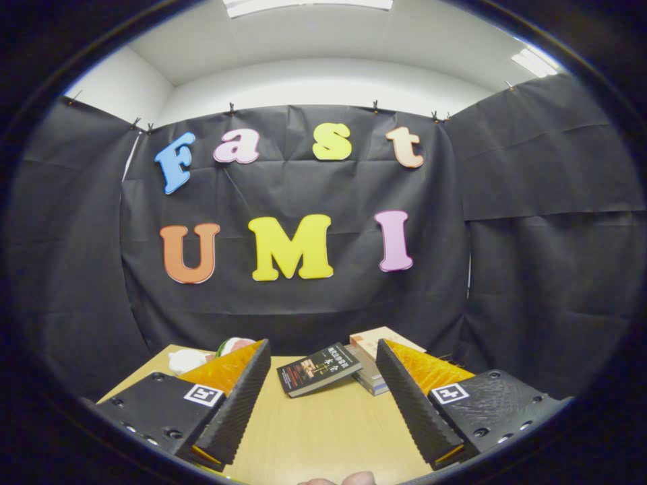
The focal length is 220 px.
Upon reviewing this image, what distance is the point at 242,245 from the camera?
0.907 meters

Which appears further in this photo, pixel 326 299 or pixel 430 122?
pixel 430 122

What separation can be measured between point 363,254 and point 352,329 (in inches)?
15.52

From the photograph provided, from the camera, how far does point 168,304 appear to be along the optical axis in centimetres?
83.8

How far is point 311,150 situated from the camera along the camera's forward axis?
964mm

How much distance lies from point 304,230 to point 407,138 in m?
0.815

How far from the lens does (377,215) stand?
37.42 inches

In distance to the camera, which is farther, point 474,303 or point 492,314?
point 474,303

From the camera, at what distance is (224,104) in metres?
0.951

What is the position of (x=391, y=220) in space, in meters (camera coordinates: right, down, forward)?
(0.307, -0.115, 0.954)

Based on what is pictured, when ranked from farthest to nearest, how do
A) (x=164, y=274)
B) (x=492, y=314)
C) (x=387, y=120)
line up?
(x=387, y=120) > (x=164, y=274) > (x=492, y=314)

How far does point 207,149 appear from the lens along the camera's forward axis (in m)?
0.921

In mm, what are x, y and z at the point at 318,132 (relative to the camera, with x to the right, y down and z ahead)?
(-30, -644, 973)

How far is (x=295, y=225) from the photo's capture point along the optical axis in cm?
92.7

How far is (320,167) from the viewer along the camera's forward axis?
0.956 meters

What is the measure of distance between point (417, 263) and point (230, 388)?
101.6cm

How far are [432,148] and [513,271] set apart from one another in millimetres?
861
